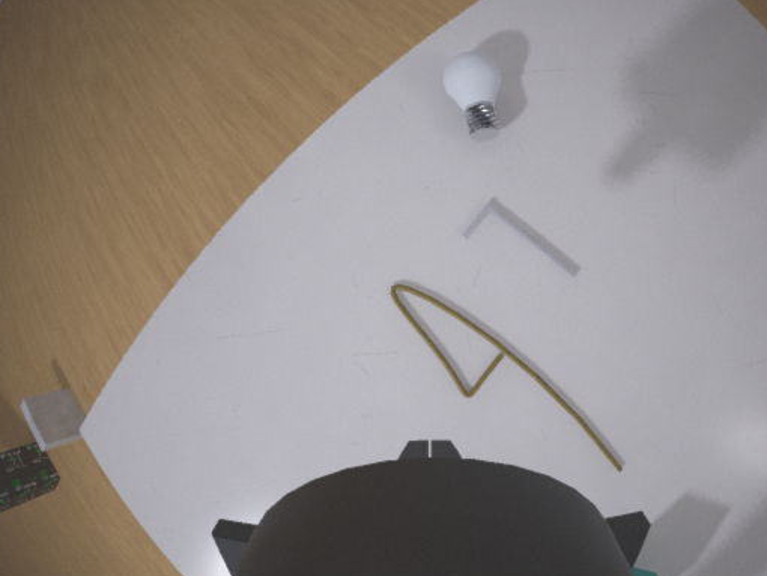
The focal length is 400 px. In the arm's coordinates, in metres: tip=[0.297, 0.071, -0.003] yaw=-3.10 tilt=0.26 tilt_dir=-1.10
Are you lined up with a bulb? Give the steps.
Bulb: pixel (475, 92)
Going straight down, the gripper lands at: (447, 384)
Gap right in the picture: about 0.020 m
Gap up in the picture: about 0.155 m
Picture right, in the arm's axes = (cos(yaw), sin(yaw)) = (cos(-3.10), sin(-3.10)) = (-0.999, -0.042)
Picture up, in the arm's axes = (-sin(yaw), cos(yaw)) = (0.042, -0.999)
Move = gap right * picture right + gap up * picture up = 0.020 * (-0.999, -0.042) + 0.155 * (0.042, -0.999) = (-0.013, -0.156) m
Goal = tip + move = (0.297, 0.071) + (-0.013, -0.156) = (0.284, -0.085) m
Distance to move = sqrt((-0.013)^2 + (-0.156)^2) = 0.157 m
Lined up (within 0.02 m)? 0.157 >= 0.02, so no
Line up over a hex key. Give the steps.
Hex key: pixel (521, 233)
Going straight down, the gripper lands at: (447, 384)
Gap right in the picture: about 0.041 m
Gap up in the picture: about 0.082 m
Picture right, in the arm's axes = (cos(yaw), sin(yaw)) = (cos(-3.10), sin(-3.10)) = (-0.999, -0.042)
Picture up, in the arm's axes = (-sin(yaw), cos(yaw)) = (0.042, -0.999)
Move = gap right * picture right + gap up * picture up = 0.041 * (-0.999, -0.042) + 0.082 * (0.042, -0.999) = (-0.038, -0.084) m
Goal = tip + move = (0.297, 0.071) + (-0.038, -0.084) = (0.259, -0.013) m
Distance to move = sqrt((-0.038)^2 + (-0.084)^2) = 0.092 m
Lined up before moving (within 0.02 m)? 0.092 >= 0.02, so no
